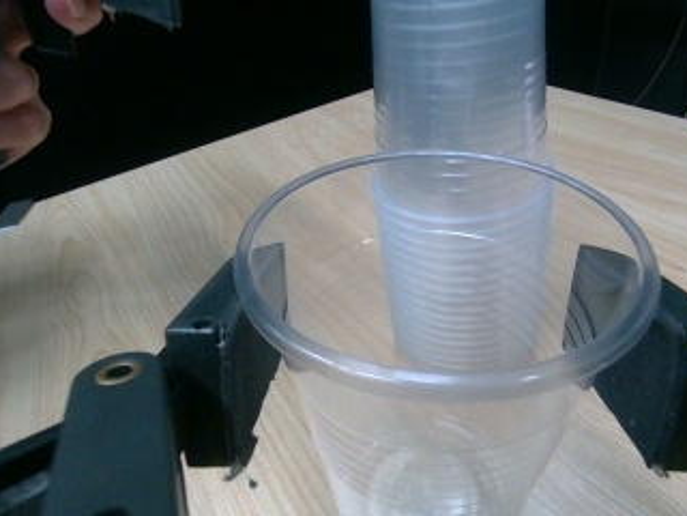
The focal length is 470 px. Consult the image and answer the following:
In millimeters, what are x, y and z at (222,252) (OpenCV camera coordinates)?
(-82, -4, 328)

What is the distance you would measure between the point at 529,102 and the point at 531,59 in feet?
0.04

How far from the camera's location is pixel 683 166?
0.32 metres

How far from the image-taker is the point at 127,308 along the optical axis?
29.5 cm

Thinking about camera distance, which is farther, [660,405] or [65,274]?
[65,274]

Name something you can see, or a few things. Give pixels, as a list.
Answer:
- held cup (443,452)

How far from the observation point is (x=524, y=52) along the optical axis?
0.13m

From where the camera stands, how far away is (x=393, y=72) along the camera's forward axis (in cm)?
14.7

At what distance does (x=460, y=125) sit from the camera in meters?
0.14

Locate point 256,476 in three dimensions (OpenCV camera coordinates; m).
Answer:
(-0.035, 0.088, 0.191)

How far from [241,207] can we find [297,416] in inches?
8.19

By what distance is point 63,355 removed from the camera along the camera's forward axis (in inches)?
10.66

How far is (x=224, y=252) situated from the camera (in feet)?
1.08

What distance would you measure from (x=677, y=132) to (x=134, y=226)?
1.468ft

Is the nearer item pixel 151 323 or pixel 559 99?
pixel 151 323

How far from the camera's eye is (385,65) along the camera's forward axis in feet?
0.49

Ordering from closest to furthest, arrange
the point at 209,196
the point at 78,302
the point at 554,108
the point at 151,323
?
1. the point at 151,323
2. the point at 78,302
3. the point at 209,196
4. the point at 554,108

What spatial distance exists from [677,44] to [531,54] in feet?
4.53
